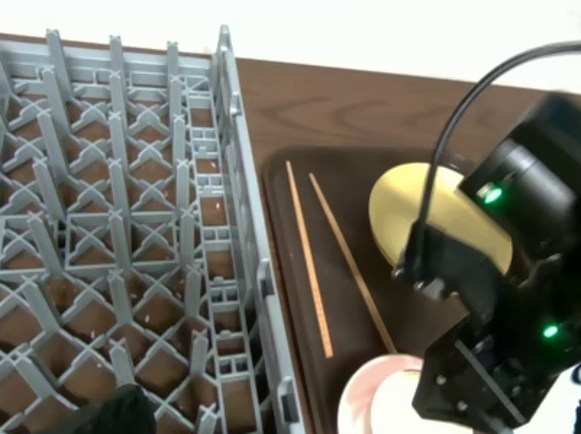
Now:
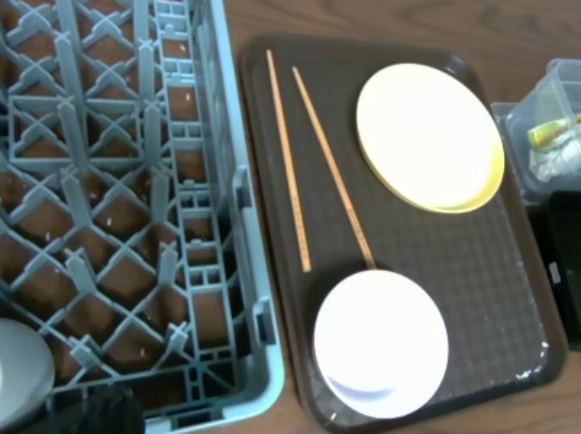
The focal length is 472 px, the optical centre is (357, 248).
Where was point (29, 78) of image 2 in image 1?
[85, 199]
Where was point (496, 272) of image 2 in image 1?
hidden
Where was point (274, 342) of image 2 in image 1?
[298, 421]
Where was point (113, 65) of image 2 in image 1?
[155, 183]
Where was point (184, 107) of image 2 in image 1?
[215, 214]
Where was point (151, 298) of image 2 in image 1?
[183, 388]
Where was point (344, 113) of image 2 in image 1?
[357, 210]
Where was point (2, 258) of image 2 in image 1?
[52, 355]
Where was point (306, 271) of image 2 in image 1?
[328, 356]
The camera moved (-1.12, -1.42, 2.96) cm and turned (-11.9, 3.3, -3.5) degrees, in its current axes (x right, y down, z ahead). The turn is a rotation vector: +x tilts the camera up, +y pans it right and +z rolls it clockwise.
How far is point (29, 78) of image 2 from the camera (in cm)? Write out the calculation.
Same point in image 1: (85, 199)
Lens distortion: small
With the camera's turn undone = (85, 199) rotated by (11.9, -3.3, 3.5) degrees = (40, 73)
Parallax in x = 40 − 29 = 11 px
Pixels from centre = 40 − 357 = -317 px
Depth = (focal length × move right − pixels from centre × move ahead) / parallax = (472 × (-1.12) − (-317) × 2.96) / 11 = (-528.64 − (-938.32)) / 11 = 409.68 / 11 = 37.2 cm
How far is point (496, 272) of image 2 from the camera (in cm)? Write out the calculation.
Same point in image 1: hidden, so can't triangulate
Depth ≈ 51.4 cm
